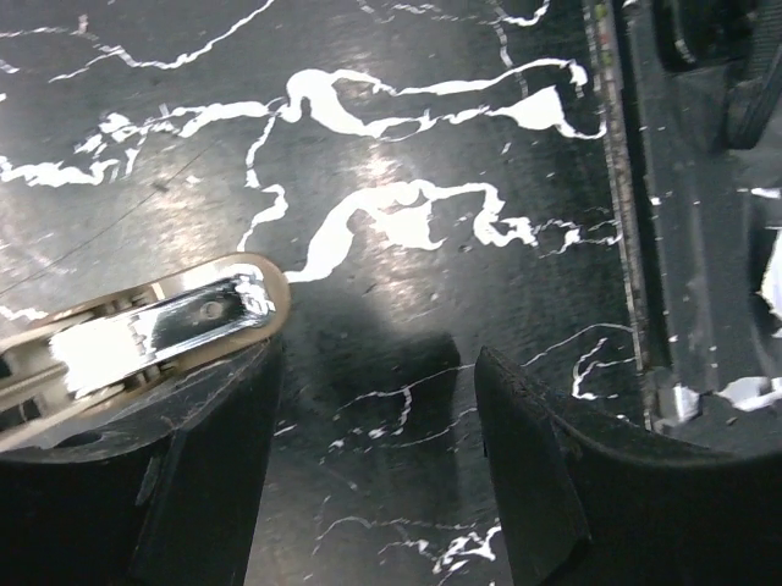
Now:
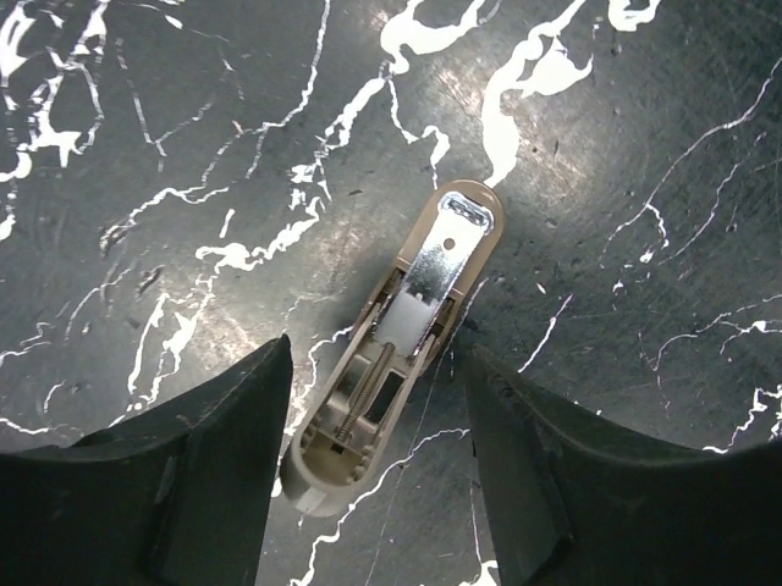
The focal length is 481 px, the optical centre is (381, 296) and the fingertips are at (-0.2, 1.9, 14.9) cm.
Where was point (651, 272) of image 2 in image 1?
[371, 449]
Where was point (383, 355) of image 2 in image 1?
[45, 372]
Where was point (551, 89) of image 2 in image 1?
[397, 239]
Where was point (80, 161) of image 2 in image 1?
out of view
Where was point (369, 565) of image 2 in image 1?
out of view
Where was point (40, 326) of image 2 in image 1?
out of view
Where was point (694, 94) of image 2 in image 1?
[493, 326]
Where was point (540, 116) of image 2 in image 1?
[374, 253]
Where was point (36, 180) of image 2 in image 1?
out of view
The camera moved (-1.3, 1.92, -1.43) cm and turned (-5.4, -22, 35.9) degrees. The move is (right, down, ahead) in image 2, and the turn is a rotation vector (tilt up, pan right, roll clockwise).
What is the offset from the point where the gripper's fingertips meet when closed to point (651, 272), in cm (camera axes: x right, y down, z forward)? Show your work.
Same point in image 1: (371, 449)
Lens distortion: small
Without the rotation = (371, 449) rotated by (5.4, 22, -35.9) degrees = (638, 331)
Shift in y = 331 - 272 = 59 px
Pixels from centre = 331 - 296 = 35 px
Depth = (focal length × move down - pixels from centre × move ahead) / shift = (481 × 1.92 - 35 × (-1.43)) / 59 = (923.52 - (-50.05)) / 59 = 973.57 / 59 = 16.5 cm
Right of the camera = (x - centre x) × depth / focal length = (651 - 381) × 16.5 / 481 = 9.3 cm
Down from the camera = (y - centre y) × depth / focal length = (272 - 296) × 16.5 / 481 = -0.8 cm
Offset = (right, down, depth) - fingertips = (9.3, -0.8, 16.5) - (-0.2, 1.9, 14.9) = (9.5, -2.7, 1.6) cm
If I closed now, would that point be between the fingertips? no
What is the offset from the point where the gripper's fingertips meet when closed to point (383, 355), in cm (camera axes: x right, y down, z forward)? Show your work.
Same point in image 1: (45, 372)
Lens distortion: small
Without the rotation = (45, 372) rotated by (5.4, 22, -35.9) degrees = (339, 423)
Shift in y = 423 - 355 = 68 px
Pixels from centre = 423 - 296 = 127 px
Depth = (focal length × move down - pixels from centre × move ahead) / shift = (481 × 1.92 - 127 × (-1.43)) / 68 = (923.52 - (-181.61)) / 68 = 1105.13 / 68 = 16.3 cm
Right of the camera = (x - centre x) × depth / focal length = (383 - 381) × 16.3 / 481 = 0.1 cm
Down from the camera = (y - centre y) × depth / focal length = (355 - 296) × 16.3 / 481 = 2.0 cm
Offset = (right, down, depth) - fingertips = (0.1, 2.0, 16.3) - (-0.2, 1.9, 14.9) = (0.3, 0.1, 1.4) cm
If I closed now, would that point be between the fingertips? maybe
